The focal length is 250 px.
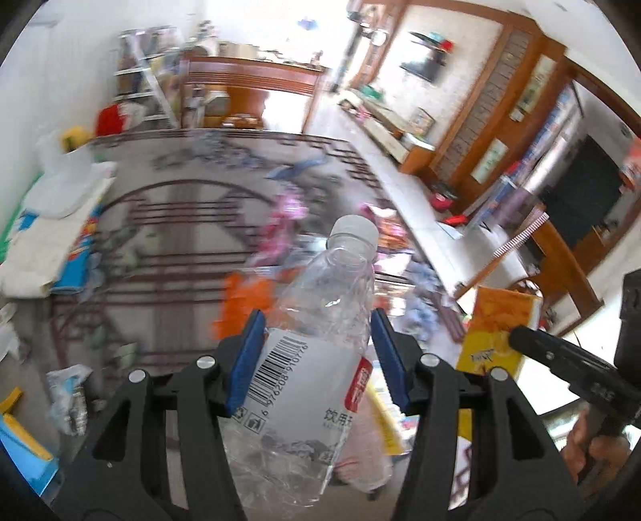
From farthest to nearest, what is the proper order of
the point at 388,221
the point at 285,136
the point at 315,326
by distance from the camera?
the point at 285,136 → the point at 388,221 → the point at 315,326

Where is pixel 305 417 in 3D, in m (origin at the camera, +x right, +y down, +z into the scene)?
(-0.005, 0.060, 0.075)

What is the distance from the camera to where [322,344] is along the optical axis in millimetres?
97

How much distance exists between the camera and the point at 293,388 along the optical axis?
0.273ft

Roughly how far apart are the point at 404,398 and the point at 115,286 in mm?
346

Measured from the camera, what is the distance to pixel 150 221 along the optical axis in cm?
32.3

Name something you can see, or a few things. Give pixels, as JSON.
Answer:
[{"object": "clear plastic bottle", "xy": [317, 345]}]

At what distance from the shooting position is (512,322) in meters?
0.140

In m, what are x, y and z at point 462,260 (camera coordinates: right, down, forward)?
(1.221, 0.075, 1.853)

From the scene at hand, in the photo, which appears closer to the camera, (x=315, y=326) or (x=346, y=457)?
(x=315, y=326)

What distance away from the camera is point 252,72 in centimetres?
51.2

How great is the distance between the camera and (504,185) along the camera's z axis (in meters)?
1.597

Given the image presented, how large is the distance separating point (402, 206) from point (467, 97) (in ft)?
4.744

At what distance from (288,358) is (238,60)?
0.693 m

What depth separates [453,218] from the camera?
199.1cm

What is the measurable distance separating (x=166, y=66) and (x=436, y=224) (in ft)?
7.725

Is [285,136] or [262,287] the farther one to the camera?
[285,136]

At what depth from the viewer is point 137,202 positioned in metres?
0.335
